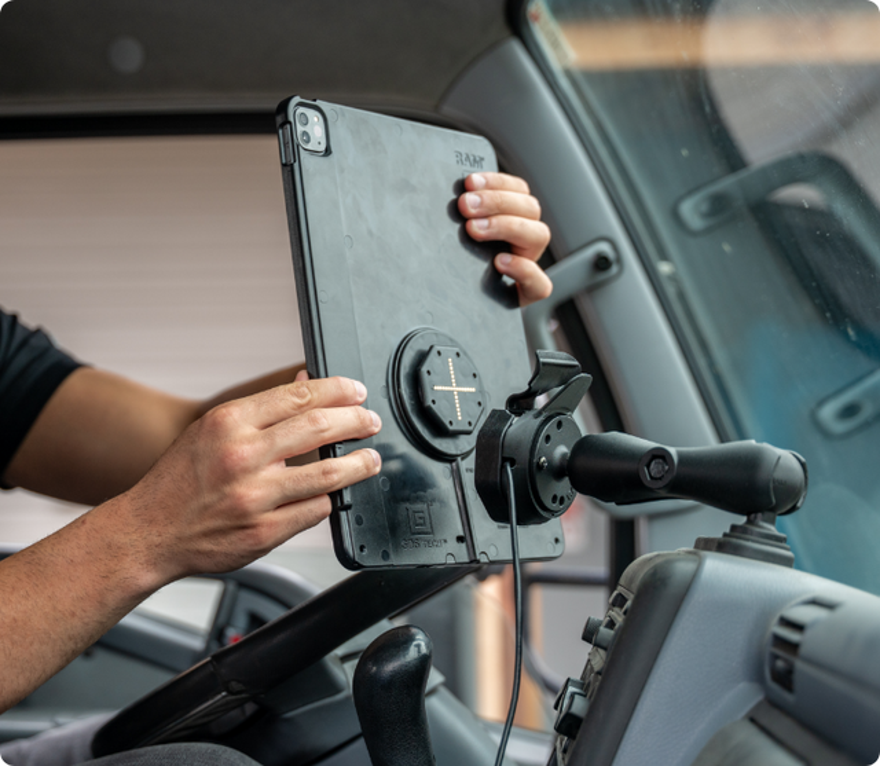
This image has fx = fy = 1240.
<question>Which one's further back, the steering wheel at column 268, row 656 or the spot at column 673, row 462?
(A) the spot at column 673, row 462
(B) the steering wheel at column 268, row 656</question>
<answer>B</answer>
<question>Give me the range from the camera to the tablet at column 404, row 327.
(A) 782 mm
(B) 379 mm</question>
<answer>A</answer>
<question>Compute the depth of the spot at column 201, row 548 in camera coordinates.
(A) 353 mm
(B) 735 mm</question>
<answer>B</answer>
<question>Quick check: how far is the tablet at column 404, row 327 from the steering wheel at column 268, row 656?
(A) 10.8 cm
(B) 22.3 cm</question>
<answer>B</answer>
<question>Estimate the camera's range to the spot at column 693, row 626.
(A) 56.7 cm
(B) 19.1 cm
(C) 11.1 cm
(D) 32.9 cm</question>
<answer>A</answer>
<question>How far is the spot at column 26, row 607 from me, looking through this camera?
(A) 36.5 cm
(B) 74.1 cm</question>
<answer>B</answer>
